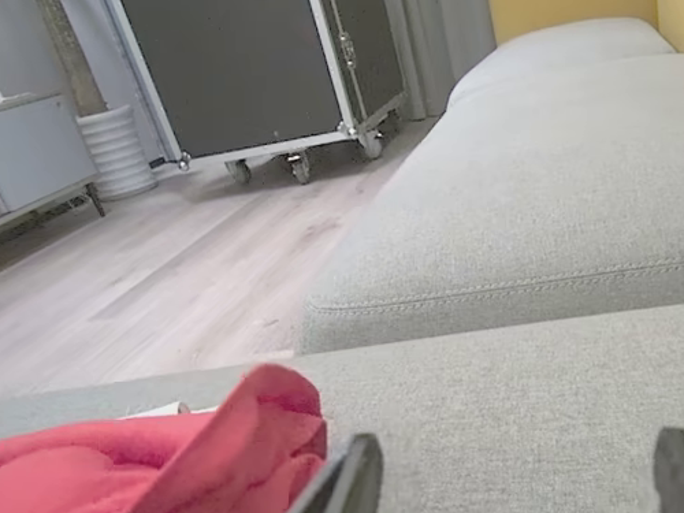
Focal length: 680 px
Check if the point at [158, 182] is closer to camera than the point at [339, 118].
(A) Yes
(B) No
B
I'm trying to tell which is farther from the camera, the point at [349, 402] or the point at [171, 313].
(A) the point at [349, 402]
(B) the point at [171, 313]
B
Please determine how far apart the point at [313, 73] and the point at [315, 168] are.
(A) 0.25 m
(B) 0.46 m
B
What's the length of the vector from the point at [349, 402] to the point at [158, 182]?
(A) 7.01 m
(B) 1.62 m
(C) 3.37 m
C
